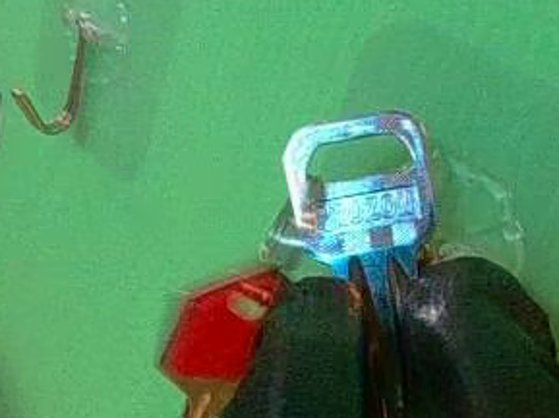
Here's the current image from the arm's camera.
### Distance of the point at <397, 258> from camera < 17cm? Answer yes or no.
yes

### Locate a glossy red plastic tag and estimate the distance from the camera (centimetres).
<219, 337>, 11cm

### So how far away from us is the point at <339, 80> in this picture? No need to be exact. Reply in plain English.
Measured from the camera, the point at <339, 80> is 13cm away.

